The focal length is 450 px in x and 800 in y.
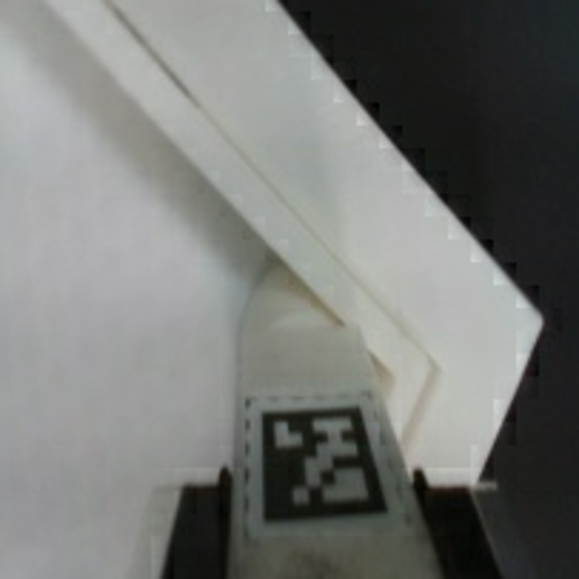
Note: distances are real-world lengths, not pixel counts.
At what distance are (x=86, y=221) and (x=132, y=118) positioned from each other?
2.2cm

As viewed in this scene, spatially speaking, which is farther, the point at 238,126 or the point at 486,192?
the point at 486,192

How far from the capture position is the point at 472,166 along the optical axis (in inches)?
5.47

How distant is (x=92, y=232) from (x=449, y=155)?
0.108 meters

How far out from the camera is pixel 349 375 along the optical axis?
9.3cm

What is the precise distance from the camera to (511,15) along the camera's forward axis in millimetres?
132

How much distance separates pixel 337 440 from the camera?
3.19 inches

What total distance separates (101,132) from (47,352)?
0.140 ft

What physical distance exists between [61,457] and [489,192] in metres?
0.144

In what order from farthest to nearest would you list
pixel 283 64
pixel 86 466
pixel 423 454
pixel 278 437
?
pixel 86 466, pixel 423 454, pixel 283 64, pixel 278 437

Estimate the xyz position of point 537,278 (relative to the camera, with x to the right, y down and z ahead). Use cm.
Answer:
(8.1, -0.2, 14.7)

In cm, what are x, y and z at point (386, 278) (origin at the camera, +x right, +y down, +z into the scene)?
(2.5, -0.2, 11.4)

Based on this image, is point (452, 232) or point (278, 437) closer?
point (278, 437)

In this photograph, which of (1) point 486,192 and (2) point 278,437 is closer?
(2) point 278,437

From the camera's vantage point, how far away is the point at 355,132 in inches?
4.22

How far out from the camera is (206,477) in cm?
15.0

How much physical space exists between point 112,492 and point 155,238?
51mm

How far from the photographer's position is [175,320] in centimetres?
14.1

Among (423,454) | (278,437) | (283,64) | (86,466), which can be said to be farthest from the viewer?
(86,466)

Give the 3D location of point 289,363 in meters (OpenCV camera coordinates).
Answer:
(0.000, 0.009, 0.097)

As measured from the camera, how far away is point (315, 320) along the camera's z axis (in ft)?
0.390

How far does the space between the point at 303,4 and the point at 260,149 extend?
0.118 feet

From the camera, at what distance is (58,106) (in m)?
0.127
